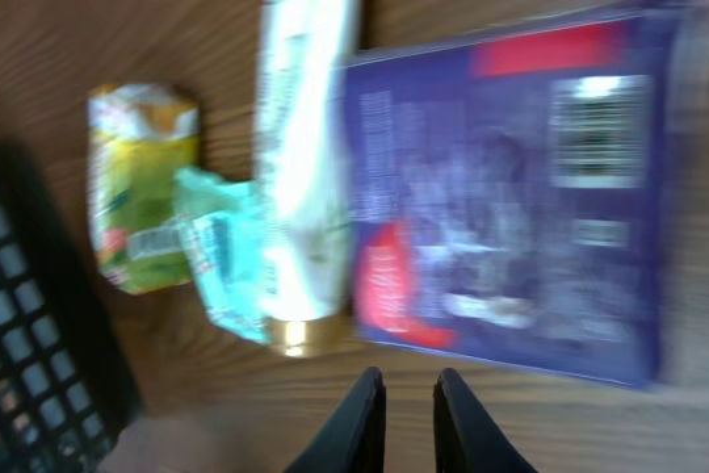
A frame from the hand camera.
> Would the horizontal pixel coordinate of the centre be larger than that of the purple pack?
No.
> Where should a robot be, right or left of the purple pack, to pull it away from the side edge of the picture it's nearest?
Left.
> Under the convention that brightness falls off with distance from the lens in a depth image, which object shows up more brightly, the purple pack or the teal packet at pixel column 217, row 208?
The purple pack.
> If the camera turned away from the teal packet at pixel column 217, row 208 by mistake, from which edge of the view would the teal packet at pixel column 217, row 208 leave, right or left?
Left.
> Viewing this photo on a small screen that starts at the top and scrolls down, which of the purple pack or the teal packet at pixel column 217, row 208 comes into view last?
The teal packet.
